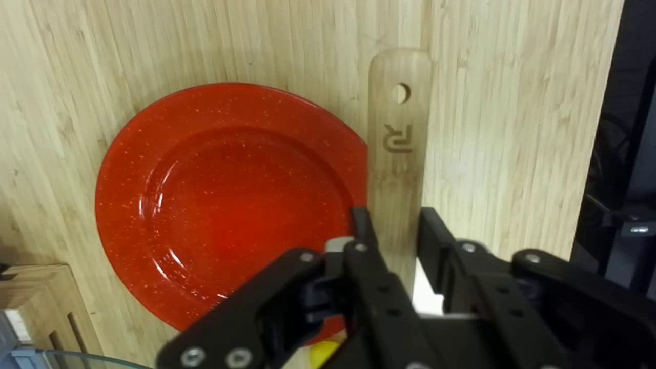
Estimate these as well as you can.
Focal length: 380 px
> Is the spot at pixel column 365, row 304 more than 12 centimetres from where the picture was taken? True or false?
False
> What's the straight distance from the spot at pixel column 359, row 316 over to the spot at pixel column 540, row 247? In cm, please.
30.1 centimetres
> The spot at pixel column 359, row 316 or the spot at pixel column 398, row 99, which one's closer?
The spot at pixel column 359, row 316
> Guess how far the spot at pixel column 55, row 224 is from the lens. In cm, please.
35.2 centimetres
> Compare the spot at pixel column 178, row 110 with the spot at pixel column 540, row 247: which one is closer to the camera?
The spot at pixel column 178, row 110
